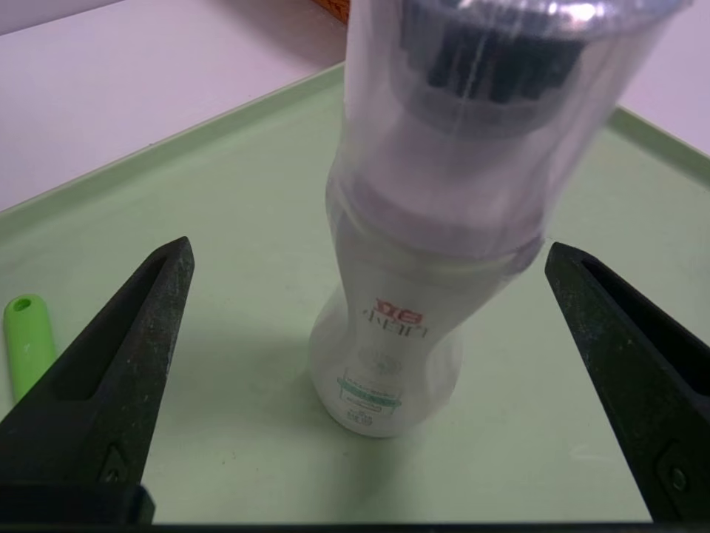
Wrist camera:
Query: Along the viewing direction, how far away is the spot at pixel (206, 84) in cm?
Result: about 28.0 centimeters
Query: the depth at the spot at pixel (324, 505) in cm?
Result: about 15.3 centimeters
Query: Quick one: depth of the spot at pixel (604, 303) in cm?
Result: about 10.0 centimeters
Query: Quick one: depth of the spot at pixel (649, 106) in cm?
Result: about 31.6 centimeters
Query: Give me the range from the camera to the spot at pixel (506, 240). [cm]
Result: about 7.5 centimeters
Query: From where this photo was taken, how far away is the spot at pixel (487, 140) in cm?
Result: about 6.3 centimeters
